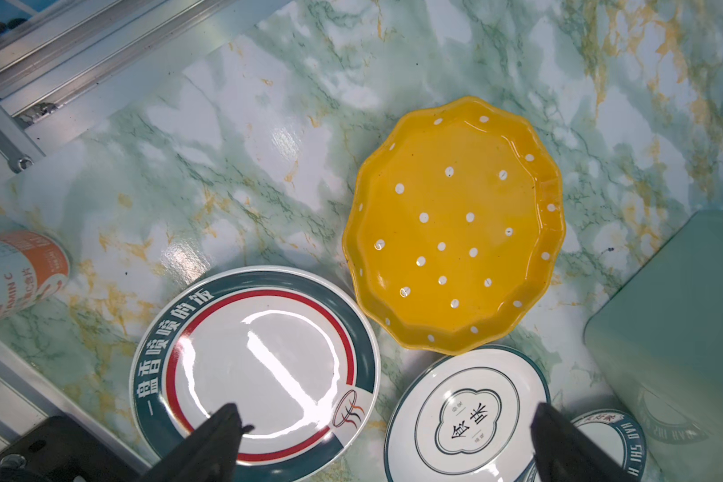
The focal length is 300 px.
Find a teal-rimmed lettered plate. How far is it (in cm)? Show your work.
Location: (264, 339)
Edges: (151, 325), (364, 424)
Apparent size = √((364 − 151)² + (424 − 325)²) = 235 px
True size ≈ 18.2 cm
Depth = focal length × true size / apparent size = 300 × 18.2 / 235 = 23.2 cm
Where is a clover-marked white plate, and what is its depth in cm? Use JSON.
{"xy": [459, 452], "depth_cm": 31.6}
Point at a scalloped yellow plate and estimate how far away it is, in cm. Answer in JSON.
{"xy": [453, 238], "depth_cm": 26.3}
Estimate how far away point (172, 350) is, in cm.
21.9
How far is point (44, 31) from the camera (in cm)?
19.4
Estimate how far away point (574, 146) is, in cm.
28.4
